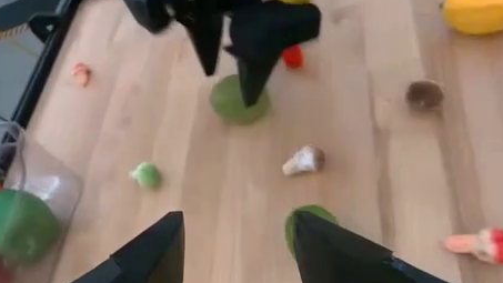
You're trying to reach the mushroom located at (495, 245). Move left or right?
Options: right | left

right

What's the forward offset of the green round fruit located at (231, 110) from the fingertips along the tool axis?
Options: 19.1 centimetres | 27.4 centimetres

27.4 centimetres

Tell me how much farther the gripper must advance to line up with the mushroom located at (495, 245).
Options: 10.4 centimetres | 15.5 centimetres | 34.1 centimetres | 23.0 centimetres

10.4 centimetres

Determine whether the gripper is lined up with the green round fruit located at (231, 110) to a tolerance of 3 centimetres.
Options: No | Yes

Yes

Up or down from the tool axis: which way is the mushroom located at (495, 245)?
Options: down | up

down

